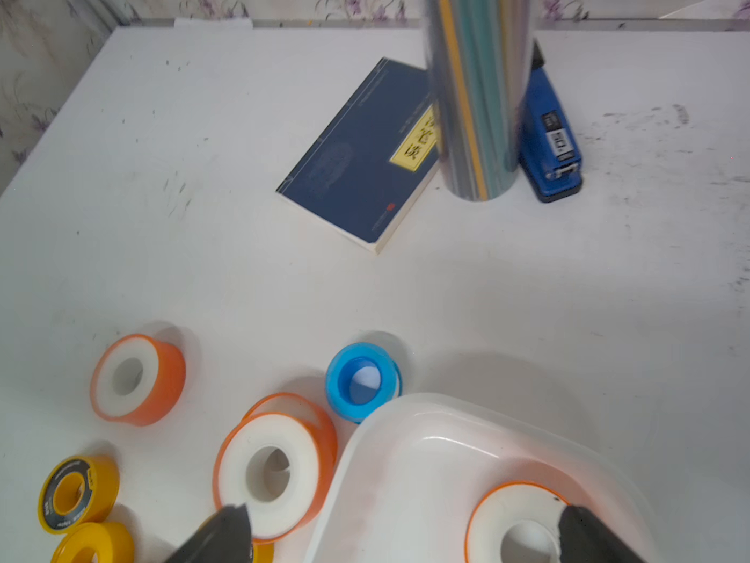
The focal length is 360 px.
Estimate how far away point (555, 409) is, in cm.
24.9
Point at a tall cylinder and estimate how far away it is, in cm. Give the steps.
Position in the image: (482, 100)
Edge pixels: (434, 100), (524, 100)
Span in pixels = 524 - 434 = 90 px
True span: about 6.1 cm
Distance = focal length * true span / span in pixels = 360 * 6.1 / 90 = 24.4 cm
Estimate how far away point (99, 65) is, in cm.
52.3
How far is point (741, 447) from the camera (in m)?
0.22
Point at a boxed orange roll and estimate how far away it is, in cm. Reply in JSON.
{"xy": [493, 519], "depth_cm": 20.7}
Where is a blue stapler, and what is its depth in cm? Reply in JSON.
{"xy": [549, 146], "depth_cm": 27.6}
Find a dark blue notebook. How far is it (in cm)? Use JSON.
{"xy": [350, 162], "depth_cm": 34.9}
